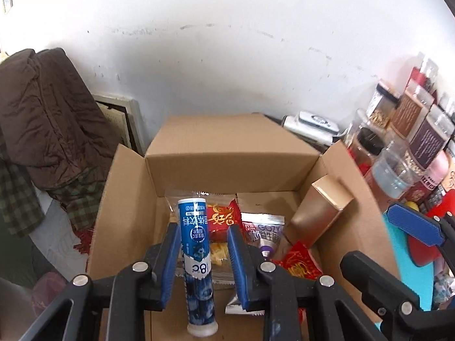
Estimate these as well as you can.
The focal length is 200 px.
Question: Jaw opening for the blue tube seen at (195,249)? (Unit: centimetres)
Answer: 2.6 centimetres

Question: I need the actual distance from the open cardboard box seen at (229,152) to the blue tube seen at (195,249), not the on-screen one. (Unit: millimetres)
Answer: 117 millimetres

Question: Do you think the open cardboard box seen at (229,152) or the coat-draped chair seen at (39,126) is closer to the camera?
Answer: The open cardboard box

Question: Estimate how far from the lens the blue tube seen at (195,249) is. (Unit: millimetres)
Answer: 179 millimetres

